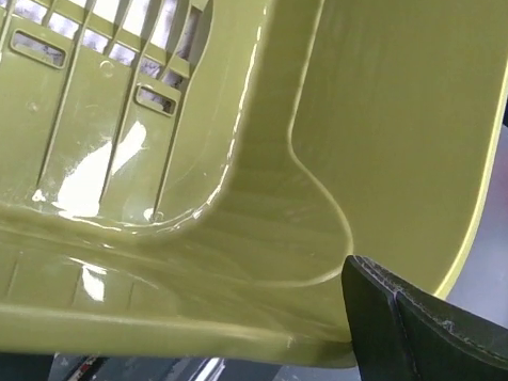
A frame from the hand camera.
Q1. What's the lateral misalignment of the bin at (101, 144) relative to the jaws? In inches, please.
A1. 2.3 in to the left to line up with the bin at (101, 144).

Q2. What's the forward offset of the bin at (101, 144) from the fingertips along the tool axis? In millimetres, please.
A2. 99 mm or so.

